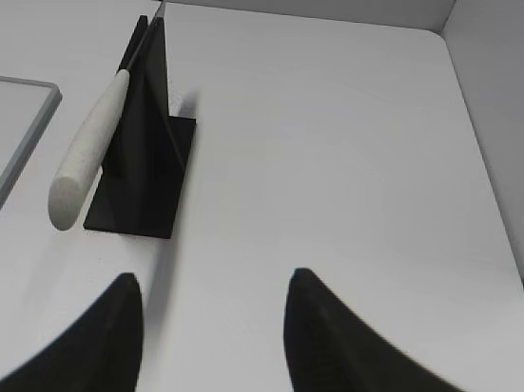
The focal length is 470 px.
Estimate how far from the lens the handle at 77,173 is. Give it in m.
0.263
How wide must the gripper open to fit around the handle at 77,173, in m?
0.020
